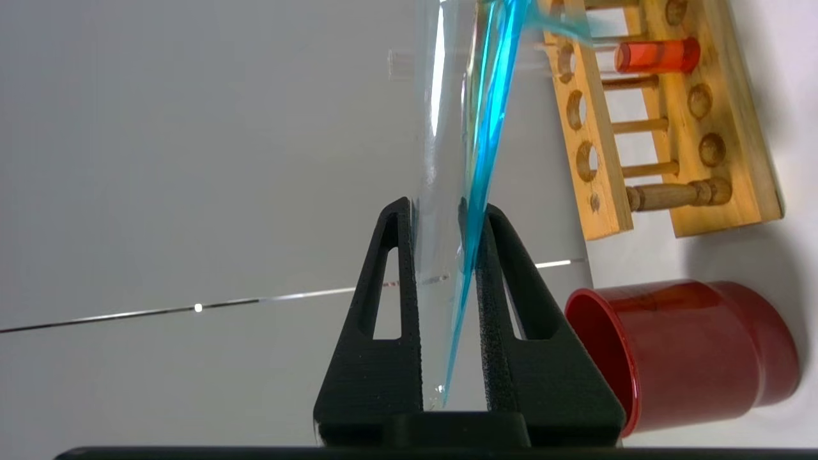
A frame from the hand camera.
What's the minimum gripper opening that fits around the red test tube at x=666, y=56? Measure in mm.
Answer:
17 mm
Straight-line distance, the red cup at x=688, y=342 to the red test tube at x=666, y=56? Measure in mm.
Answer:
156 mm
How much does the red test tube at x=666, y=56 measure along its longest side? Measure in mm.
Answer:
47 mm
